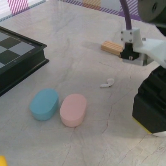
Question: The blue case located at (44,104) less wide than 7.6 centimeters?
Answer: Yes.

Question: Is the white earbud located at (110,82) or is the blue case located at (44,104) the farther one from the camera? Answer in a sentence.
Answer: The white earbud is further away.

